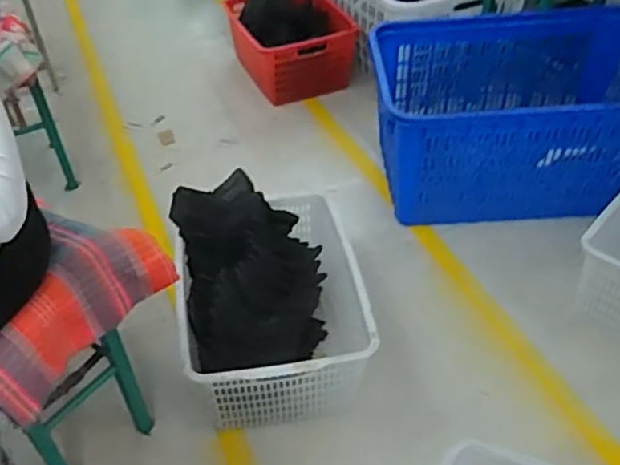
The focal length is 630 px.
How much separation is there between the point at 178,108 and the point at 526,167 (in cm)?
127.1

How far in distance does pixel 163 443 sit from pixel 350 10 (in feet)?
5.468

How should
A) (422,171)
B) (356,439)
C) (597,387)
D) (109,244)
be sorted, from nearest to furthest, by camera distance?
1. (109,244)
2. (356,439)
3. (597,387)
4. (422,171)

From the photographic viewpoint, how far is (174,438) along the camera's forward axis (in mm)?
1336

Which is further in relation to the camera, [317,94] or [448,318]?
[317,94]

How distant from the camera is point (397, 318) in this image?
1.684 meters

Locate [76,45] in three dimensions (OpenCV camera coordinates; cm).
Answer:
(-99.7, -78.2, 269.4)

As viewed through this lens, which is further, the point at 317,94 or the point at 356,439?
the point at 317,94

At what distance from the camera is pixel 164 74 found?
8.343ft

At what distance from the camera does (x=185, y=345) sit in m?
1.248

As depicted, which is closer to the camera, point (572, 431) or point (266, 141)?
point (572, 431)

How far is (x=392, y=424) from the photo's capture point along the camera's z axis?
45.99 inches

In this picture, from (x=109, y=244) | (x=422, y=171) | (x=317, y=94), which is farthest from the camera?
(x=317, y=94)

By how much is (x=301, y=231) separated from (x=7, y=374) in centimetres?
85.3

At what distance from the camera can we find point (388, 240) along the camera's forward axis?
1786 mm

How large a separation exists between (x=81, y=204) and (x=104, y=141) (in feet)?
1.160

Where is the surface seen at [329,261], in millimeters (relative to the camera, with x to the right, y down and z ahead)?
(42, 76, 1525)

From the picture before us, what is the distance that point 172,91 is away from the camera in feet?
7.972

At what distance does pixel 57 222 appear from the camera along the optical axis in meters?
1.088

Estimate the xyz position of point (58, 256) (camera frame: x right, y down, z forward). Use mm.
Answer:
(-416, 42, 1006)

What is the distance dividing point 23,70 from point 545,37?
1.485 m

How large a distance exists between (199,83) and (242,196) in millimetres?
1132

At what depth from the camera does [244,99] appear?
235.3 cm
